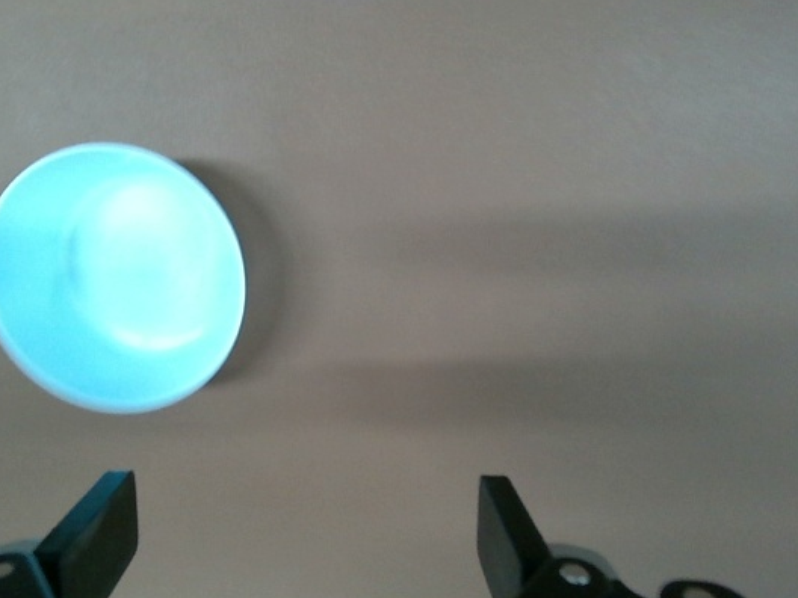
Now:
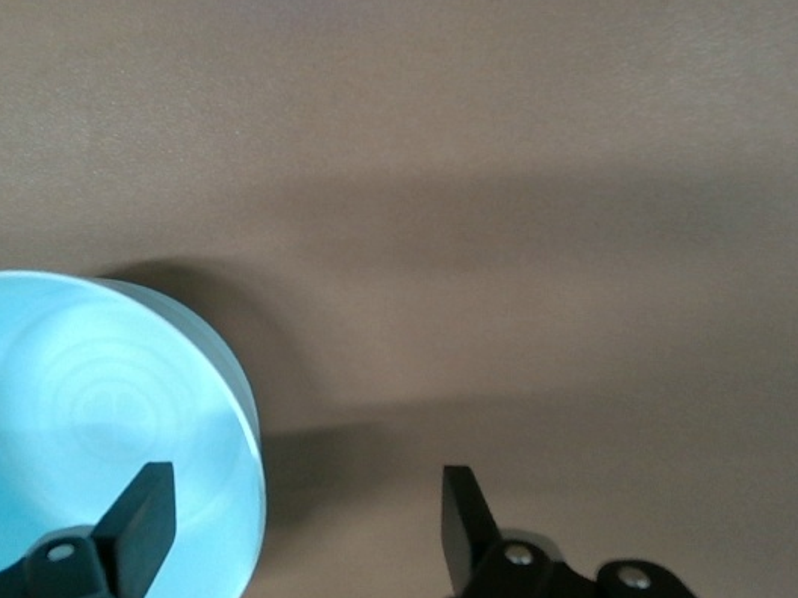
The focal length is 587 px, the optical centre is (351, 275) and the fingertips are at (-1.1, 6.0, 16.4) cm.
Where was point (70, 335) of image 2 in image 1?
[136, 201]
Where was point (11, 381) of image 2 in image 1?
[85, 229]
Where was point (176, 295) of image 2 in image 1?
[215, 191]
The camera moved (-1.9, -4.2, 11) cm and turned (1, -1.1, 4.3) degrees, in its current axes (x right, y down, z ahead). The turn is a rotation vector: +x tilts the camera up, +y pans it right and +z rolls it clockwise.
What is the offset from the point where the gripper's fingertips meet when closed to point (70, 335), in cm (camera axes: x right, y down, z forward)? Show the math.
In image 1: (136, 201)
Lens distortion: small
Corrected for the turn = (136, 201) rotated by (-1, 1.1, -4.3) degrees = (145, 228)
Disparity in y = 228 − 335 = -107 px
Pixels from centre = 228 − 275 = -47 px
Depth = (focal length × move down − pixels from centre × move ahead) ÷ disparity = (587 × (-4.2) − (-47) × 11) ÷ (-107) = (-2465.4 − (-517)) ÷ (-107) = -1948.4 ÷ (-107) = 18.2 cm
Right of the camera = (x − centre x) × depth ÷ focal length = (70 − 351) × 18.2 ÷ 587 = -8.7 cm
Down from the camera = (y − centre y) × depth ÷ focal length = (335 − 275) × 18.2 ÷ 587 = 1.9 cm
Offset = (right, down, depth) − fingertips = (-8.7, 1.9, 18.2) − (-1.1, 6.0, 16.4) = (-7.6, -4.1, 1.8) cm
Between the fingers? no
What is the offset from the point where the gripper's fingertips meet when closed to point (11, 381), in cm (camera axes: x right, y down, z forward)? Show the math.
In image 1: (85, 229)
Lens distortion: small
Corrected for the turn = (85, 229) rotated by (-1, 1.1, -4.3) degrees = (96, 259)
Disparity in y = 259 − 381 = -122 px
Pixels from centre = 259 − 275 = -16 px
Depth = (focal length × move down − pixels from centre × move ahead) ÷ disparity = (587 × (-4.2) − (-16) × 11) ÷ (-122) = (-2465.4 − (-176)) ÷ (-122) = -2289.4 ÷ (-122) = 18.8 cm
Right of the camera = (x − centre x) × depth ÷ focal length = (11 − 351) × 18.8 ÷ 587 = -10.9 cm
Down from the camera = (y − centre y) × depth ÷ focal length = (381 − 275) × 18.8 ÷ 587 = 3.4 cm
Offset = (right, down, depth) − fingertips = (-10.9, 3.4, 18.8) − (-1.1, 6.0, 16.4) = (-9.8, -2.6, 2.4) cm
Between the fingers? no
